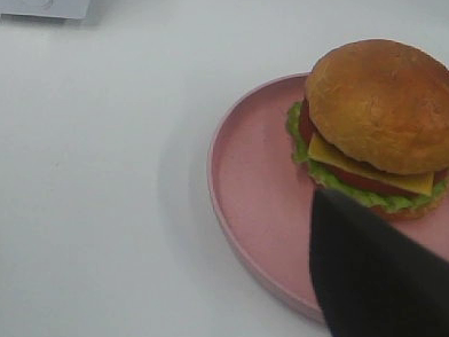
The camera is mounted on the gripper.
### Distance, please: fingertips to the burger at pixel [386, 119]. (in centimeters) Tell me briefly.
28.0 centimeters, roughly.

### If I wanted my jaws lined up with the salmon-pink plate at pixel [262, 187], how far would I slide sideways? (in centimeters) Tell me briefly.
Best guess: 8.8 centimeters to the right.

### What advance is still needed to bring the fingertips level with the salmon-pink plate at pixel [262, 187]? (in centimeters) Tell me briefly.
The salmon-pink plate at pixel [262, 187] is 26.8 centimeters ahead.

